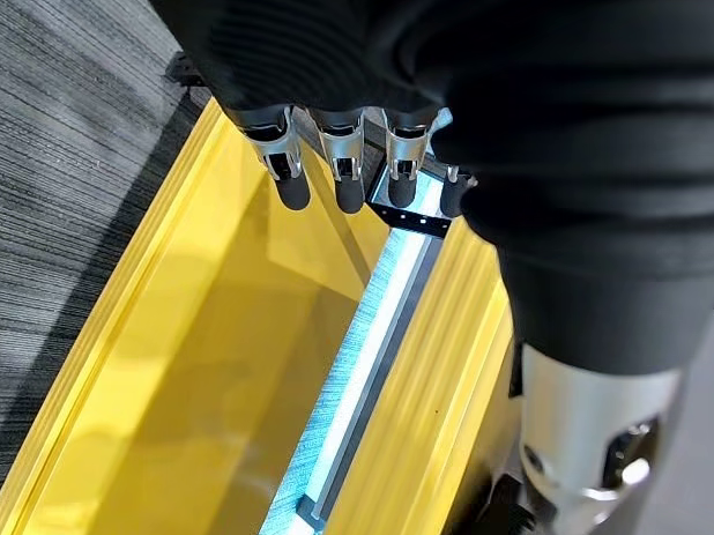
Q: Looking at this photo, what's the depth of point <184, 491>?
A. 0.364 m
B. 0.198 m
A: A
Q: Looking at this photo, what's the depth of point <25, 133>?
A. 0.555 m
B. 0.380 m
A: B
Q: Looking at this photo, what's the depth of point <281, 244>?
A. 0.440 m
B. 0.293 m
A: A
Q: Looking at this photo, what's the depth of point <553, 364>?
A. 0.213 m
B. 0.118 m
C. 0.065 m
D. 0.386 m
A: C
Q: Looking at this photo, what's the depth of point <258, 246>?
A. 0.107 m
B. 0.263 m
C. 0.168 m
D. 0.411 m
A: D
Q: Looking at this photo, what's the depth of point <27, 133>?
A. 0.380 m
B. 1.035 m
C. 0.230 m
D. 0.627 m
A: A
